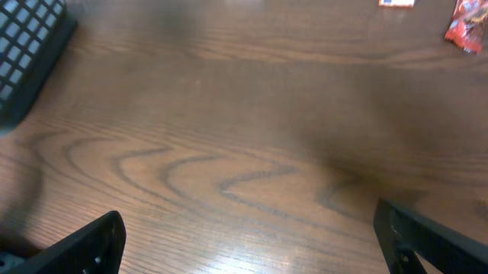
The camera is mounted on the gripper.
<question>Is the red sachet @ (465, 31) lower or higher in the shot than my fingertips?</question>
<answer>higher</answer>
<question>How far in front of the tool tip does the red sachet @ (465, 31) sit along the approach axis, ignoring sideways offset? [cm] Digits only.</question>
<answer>30.4</answer>
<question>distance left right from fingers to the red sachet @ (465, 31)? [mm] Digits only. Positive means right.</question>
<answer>+311</answer>
